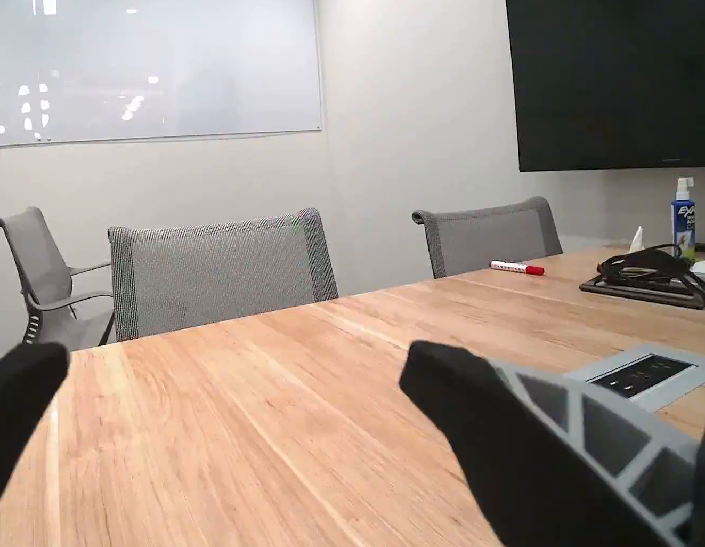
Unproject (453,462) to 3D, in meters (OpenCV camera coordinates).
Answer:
(0.087, 0.161, 0.466)

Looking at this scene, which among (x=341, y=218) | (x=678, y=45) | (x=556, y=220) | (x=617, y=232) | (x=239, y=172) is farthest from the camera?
(x=341, y=218)

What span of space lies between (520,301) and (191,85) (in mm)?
2135

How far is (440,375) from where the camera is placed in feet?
0.343

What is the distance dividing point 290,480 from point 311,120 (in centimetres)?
263.8

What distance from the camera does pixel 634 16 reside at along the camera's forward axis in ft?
4.071

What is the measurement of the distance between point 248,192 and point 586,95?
5.787 feet

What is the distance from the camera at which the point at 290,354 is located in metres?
0.739

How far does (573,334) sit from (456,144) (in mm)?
1418

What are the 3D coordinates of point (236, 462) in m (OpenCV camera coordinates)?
(-0.099, 0.171, 0.463)

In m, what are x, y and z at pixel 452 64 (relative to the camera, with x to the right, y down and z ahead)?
(0.406, -0.797, 1.998)

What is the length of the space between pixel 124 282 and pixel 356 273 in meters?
2.007

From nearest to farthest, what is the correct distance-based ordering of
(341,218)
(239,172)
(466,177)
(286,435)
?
(286,435) < (466,177) < (239,172) < (341,218)

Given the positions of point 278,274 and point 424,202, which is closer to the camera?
point 278,274

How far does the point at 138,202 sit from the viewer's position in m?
2.448

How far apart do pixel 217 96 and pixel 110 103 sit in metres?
0.563

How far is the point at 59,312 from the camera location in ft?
4.801

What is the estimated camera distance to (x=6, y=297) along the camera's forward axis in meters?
2.192

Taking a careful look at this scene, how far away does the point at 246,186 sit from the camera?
272.3cm

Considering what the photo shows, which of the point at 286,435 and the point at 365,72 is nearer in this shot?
the point at 286,435

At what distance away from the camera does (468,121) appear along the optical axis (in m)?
1.991

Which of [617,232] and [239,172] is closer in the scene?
[617,232]

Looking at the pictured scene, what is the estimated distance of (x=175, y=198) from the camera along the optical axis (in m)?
2.540
